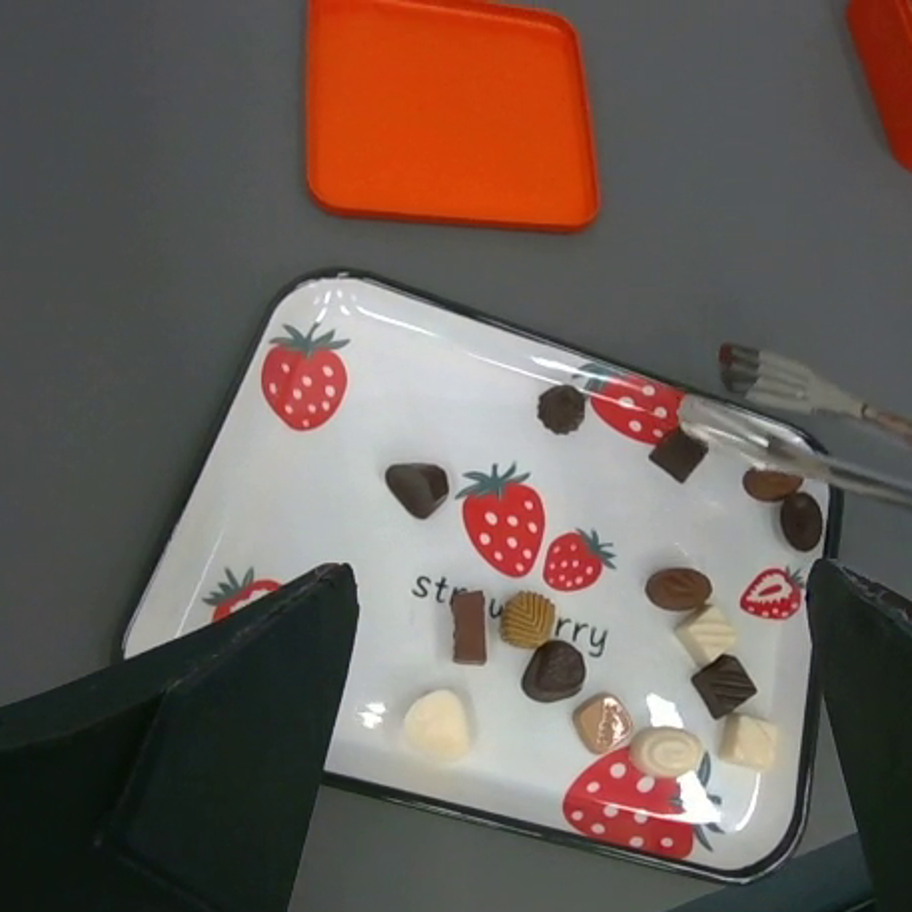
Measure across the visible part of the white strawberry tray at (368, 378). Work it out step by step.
True size ≈ 34.9 cm
Edge pixels: (202, 472), (811, 699)
Apparent size = √((811 - 202)² + (699 - 472)²) = 650 px
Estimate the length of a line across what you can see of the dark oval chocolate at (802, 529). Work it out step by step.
True size ≈ 3.5 cm
Edge pixels: (802, 493), (802, 551)
Apparent size = 551 - 493 = 58 px
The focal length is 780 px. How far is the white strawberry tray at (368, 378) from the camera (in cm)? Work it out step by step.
Distance from the camera = focal length · true size / apparent size = 780 · 34.9 / 650 = 41.9 cm
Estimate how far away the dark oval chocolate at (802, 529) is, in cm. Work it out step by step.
Distance from the camera = focal length · true size / apparent size = 780 · 3.5 / 58 = 47.1 cm
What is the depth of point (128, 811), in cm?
7.6
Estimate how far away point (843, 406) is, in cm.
38.0
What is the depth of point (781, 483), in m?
0.472
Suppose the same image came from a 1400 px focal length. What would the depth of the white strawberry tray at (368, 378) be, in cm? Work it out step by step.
Distance from the camera = focal length · true size / apparent size = 1400 · 34.9 / 650 = 75.2 cm
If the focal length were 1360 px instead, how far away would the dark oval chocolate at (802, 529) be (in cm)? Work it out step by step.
Distance from the camera = focal length · true size / apparent size = 1360 · 3.5 / 58 = 82.1 cm
